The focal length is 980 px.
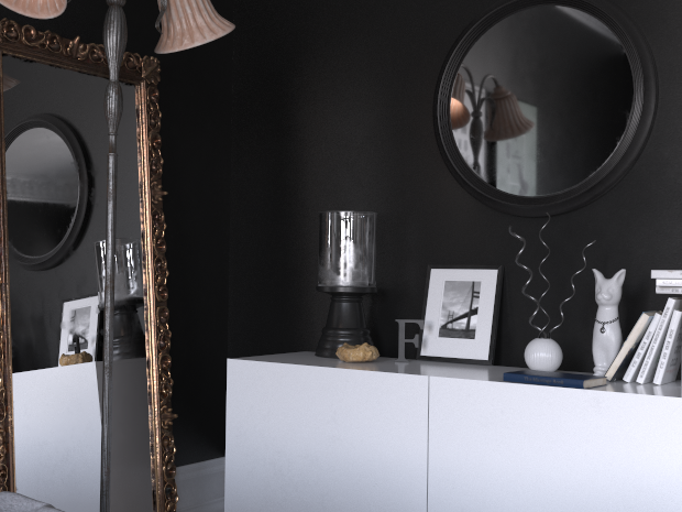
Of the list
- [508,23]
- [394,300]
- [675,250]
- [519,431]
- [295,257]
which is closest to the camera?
[519,431]

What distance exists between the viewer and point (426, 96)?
4265mm

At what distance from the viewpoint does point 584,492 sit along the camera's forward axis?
3.18m

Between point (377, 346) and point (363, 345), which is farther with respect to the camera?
point (377, 346)

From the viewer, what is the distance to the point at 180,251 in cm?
454

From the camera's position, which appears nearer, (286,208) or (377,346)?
(377,346)

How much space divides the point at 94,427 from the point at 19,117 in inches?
49.6

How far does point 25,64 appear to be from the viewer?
372cm

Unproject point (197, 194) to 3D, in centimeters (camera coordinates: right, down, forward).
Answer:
(-69, -29, 463)

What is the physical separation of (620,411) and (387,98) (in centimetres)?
184

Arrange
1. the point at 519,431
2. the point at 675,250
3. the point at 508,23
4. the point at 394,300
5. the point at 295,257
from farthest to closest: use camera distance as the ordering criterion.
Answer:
the point at 295,257 → the point at 394,300 → the point at 508,23 → the point at 675,250 → the point at 519,431

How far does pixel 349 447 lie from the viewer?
366 centimetres

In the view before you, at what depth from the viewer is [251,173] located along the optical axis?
4.77m

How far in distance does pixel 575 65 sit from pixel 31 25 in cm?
213

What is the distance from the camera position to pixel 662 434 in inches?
120

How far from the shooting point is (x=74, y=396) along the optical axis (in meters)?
3.79

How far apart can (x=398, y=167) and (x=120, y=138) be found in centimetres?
122

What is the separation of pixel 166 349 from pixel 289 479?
0.84m

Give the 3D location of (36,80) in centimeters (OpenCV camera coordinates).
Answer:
(-120, -69, 376)

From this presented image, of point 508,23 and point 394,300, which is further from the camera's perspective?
point 394,300

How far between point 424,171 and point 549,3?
852 millimetres

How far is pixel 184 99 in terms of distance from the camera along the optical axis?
14.9 ft

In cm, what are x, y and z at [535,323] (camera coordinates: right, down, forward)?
(77, 27, 398)
